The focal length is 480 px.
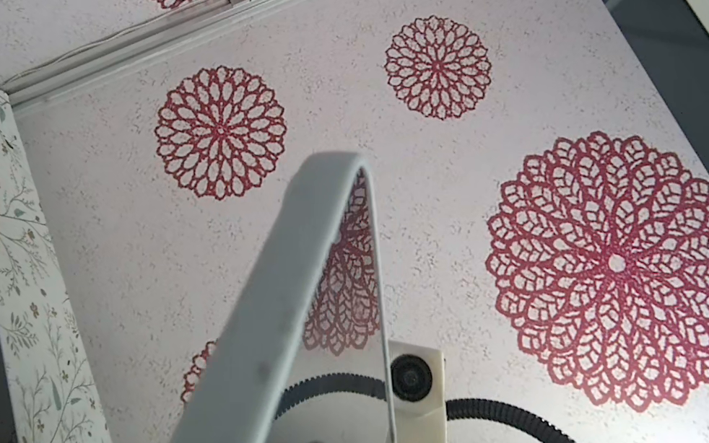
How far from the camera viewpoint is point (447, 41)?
816 mm

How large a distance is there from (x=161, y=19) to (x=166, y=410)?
21.86 inches

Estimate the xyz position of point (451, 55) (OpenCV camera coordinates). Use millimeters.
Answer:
(150, -256, 813)

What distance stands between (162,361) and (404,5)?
0.652 m

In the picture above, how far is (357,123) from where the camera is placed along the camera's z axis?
77.6cm

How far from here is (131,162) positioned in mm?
719

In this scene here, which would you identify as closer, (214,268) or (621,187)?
(214,268)

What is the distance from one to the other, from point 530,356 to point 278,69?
562 mm

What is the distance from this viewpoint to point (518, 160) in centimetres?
80.2

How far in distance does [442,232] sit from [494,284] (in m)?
0.105

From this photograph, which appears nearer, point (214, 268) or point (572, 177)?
point (214, 268)

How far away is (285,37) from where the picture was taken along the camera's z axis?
2.566ft

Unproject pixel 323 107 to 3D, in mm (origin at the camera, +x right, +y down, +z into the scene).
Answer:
(-57, -171, 772)

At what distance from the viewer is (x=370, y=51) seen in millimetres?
796

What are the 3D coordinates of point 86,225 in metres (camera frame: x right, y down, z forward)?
(-0.413, 0.005, 0.694)

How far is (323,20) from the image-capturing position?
79.4 centimetres

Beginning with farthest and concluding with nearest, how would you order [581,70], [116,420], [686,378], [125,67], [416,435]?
1. [581,70]
2. [686,378]
3. [125,67]
4. [116,420]
5. [416,435]

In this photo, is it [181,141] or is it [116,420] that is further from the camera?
[181,141]

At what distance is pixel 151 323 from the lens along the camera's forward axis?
0.682 metres

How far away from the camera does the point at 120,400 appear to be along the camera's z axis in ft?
2.151

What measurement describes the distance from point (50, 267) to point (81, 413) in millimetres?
181

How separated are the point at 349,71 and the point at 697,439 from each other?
2.339ft

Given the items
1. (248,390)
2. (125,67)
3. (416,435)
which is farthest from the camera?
(125,67)
